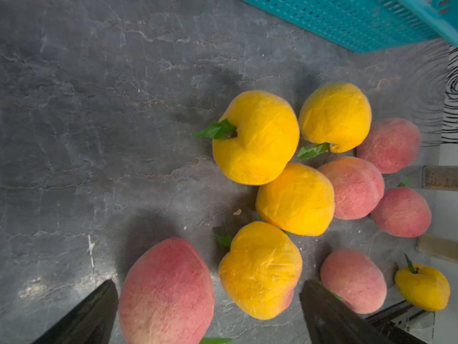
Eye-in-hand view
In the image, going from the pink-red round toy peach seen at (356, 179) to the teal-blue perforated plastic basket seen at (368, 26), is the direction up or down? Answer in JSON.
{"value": "up"}

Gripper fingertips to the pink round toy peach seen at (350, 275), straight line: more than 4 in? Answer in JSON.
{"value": true}

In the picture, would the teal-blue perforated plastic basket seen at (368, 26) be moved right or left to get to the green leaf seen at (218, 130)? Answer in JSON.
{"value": "left"}

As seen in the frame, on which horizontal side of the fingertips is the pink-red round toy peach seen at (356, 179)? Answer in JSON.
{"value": "right"}

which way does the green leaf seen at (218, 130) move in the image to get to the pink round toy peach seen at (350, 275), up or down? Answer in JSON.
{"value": "down"}

